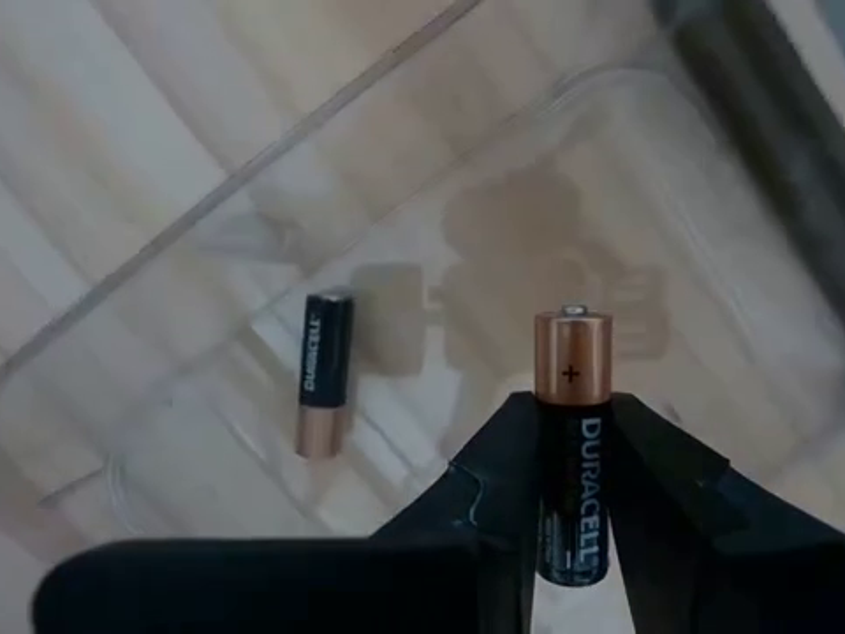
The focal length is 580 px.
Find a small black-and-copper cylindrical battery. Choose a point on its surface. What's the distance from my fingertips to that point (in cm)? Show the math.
Where the fingertips would meet: pixel (565, 418), depth ~ 10.9 cm
Small black-and-copper cylindrical battery: pixel (573, 328), depth ~ 9.5 cm
Ahead = object depth - fingertip depth = 9.5 - 10.9 = -1.4 cm
Right of the fingertips ~ 0.0 cm
Down from the fingertips ~ -1.7 cm
Straight-line distance = sqrt(ahead**2 + right**2 + down**2) = sqrt((-1.4)**2 + 0.0**2 + (-1.7)**2) = 2.2 cm
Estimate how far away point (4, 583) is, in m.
0.192
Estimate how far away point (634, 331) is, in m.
0.181
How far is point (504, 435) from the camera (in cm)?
8.5
